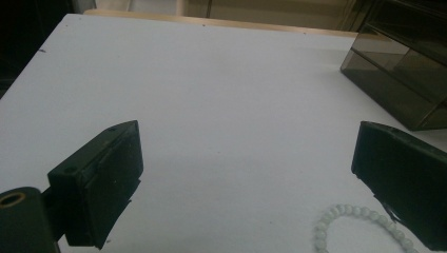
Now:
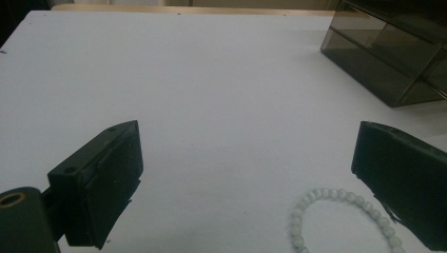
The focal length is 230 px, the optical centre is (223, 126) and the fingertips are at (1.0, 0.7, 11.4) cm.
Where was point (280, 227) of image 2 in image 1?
[305, 239]
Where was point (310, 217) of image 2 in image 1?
[334, 232]
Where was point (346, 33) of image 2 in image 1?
[367, 55]
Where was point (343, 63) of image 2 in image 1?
[363, 84]
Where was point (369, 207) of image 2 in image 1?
[392, 227]
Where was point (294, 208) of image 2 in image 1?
[318, 221]
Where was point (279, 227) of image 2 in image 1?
[304, 239]
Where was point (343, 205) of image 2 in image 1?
[366, 223]
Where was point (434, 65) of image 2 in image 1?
out of view
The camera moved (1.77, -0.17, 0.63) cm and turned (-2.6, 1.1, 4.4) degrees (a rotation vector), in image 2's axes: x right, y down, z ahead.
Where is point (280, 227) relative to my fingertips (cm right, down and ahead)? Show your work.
Same point in image 1: (305, 239)
Lens distortion: small
With the camera's turn undone = (305, 239) rotated by (2.6, -1.1, -4.4) degrees = (306, 219)
Disparity in x = 306 - 280 = 26 px
Pixels from centre = 306 - 223 = 83 px
Depth = (focal length * move right - pixels from centre * move ahead) / disparity = (230 * 1.77 - 83 * 0.63) / 26 = (407.1 - 52.29) / 26 = 354.81 / 26 = 13.6 cm
Right of the camera = (x - centre x) * depth / focal length = (280 - 223) * 13.6 / 230 = 3.4 cm
Down from the camera = (y - centre y) * depth / focal length = (227 - 126) * 13.6 / 230 = 6.0 cm
From the fingertips = (right, down, depth) - fingertips = (3.4, 6.0, 13.6) - (1.0, 0.7, 11.4) = (2.4, 5.3, 2.2) cm
Would the fingertips close on that exact spot? no
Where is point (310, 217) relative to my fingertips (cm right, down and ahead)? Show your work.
Same point in image 1: (334, 232)
Lens distortion: small
With the camera's turn undone = (334, 232) rotated by (2.6, -1.1, -4.4) degrees = (334, 210)
Disparity in x = 334 - 310 = 24 px
Pixels from centre = 334 - 223 = 111 px
Depth = (focal length * move right - pixels from centre * move ahead) / disparity = (230 * 1.77 - 111 * 0.63) / 24 = (407.1 - 69.93) / 24 = 337.17 / 24 = 14.0 cm
Right of the camera = (x - centre x) * depth / focal length = (310 - 223) * 14.0 / 230 = 5.3 cm
Down from the camera = (y - centre y) * depth / focal length = (217 - 126) * 14.0 / 230 = 5.5 cm
From the fingertips = (right, down, depth) - fingertips = (5.3, 5.5, 14.0) - (1.0, 0.7, 11.4) = (4.3, 4.8, 2.6) cm
Would the fingertips close on that exact spot? no
